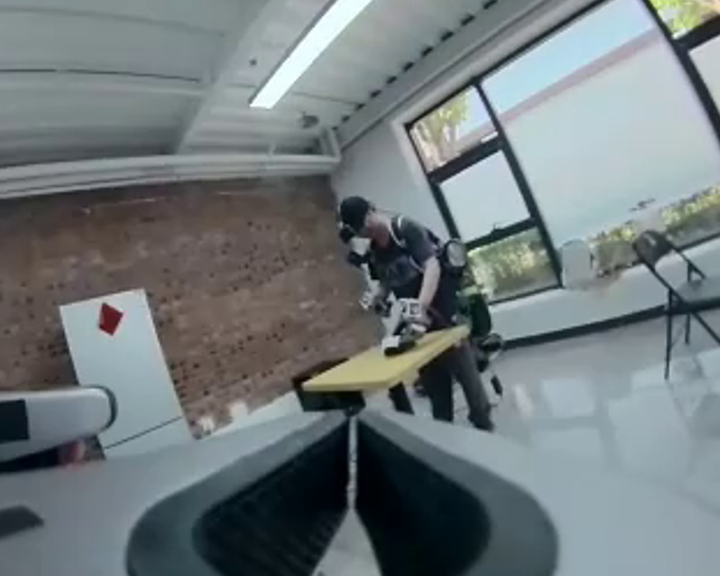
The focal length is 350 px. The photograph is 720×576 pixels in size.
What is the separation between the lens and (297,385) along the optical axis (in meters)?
3.175

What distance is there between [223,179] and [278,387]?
6.747 ft

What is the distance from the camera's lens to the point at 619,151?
2380mm

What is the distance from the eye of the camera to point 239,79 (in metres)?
2.288

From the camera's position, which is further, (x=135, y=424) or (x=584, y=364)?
(x=584, y=364)

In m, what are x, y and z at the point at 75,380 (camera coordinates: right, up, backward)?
(-2.000, -0.716, -2.092)

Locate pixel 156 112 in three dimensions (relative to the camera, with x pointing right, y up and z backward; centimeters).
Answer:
(-157.5, 131.4, -225.7)

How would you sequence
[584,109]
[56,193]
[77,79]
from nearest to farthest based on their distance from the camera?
1. [77,79]
2. [56,193]
3. [584,109]

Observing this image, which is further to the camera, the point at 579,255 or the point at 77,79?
the point at 579,255

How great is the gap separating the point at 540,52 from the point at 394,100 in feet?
4.775

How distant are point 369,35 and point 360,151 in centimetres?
154.2

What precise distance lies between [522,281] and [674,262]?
137.9cm

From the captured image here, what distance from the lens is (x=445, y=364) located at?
1.947 metres

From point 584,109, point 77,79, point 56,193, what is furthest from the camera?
point 584,109

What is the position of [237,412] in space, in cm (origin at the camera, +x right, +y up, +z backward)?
(-102.8, -107.7, -287.3)

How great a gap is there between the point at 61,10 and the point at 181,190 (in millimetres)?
1860

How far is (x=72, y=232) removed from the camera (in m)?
2.231

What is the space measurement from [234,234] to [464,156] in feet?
7.771

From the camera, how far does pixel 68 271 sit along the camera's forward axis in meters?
2.178

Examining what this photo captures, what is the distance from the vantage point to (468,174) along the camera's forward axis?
3.299 meters

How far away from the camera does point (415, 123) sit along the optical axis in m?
3.498

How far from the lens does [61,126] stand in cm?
188.4

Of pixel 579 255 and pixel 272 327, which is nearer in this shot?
pixel 579 255
